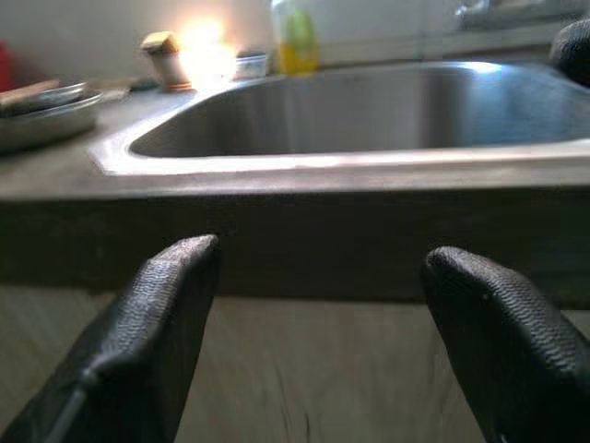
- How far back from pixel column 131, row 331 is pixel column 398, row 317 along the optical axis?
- ~19.0 centimeters.
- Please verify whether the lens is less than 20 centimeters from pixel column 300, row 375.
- Nope.
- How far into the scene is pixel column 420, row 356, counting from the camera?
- ~26.6 centimeters.
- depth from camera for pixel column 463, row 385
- ~8.3 centimeters.
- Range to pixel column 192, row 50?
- ~72.8 centimeters.
